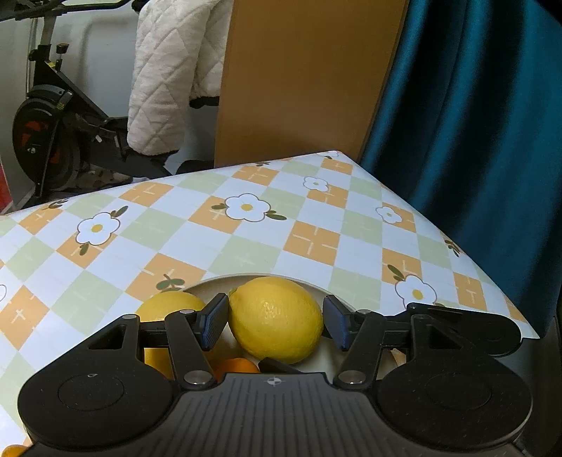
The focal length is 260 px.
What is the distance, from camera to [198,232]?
0.268 m

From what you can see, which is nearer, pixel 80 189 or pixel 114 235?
pixel 114 235

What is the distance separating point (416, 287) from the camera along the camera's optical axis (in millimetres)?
257

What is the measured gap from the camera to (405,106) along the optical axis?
418 mm

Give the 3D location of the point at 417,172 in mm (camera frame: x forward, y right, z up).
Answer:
(446, 276, 127)

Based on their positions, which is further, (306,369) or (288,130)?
(288,130)

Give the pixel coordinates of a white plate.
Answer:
(314,290)

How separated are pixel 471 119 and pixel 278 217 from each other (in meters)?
0.382

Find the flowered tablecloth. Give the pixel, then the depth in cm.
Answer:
[246, 229], 28.4 cm

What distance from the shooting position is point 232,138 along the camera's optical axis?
1.650 feet

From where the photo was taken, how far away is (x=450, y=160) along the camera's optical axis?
38.1 centimetres

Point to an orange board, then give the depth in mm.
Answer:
(302, 81), 422 mm

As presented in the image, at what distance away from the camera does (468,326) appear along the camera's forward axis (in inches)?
4.81

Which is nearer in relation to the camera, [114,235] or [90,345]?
[90,345]

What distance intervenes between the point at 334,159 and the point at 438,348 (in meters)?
0.446

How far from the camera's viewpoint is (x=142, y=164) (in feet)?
2.711

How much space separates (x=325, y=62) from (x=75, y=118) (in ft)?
2.997

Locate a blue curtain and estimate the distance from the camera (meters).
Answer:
[474,123], 0.325 meters

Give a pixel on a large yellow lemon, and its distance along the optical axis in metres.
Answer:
[276, 318], 0.141 metres

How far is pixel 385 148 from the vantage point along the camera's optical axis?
486 millimetres

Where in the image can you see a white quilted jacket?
(169,70)

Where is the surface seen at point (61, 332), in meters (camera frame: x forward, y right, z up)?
(0.153, -0.177, -0.078)

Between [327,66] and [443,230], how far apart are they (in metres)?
0.380
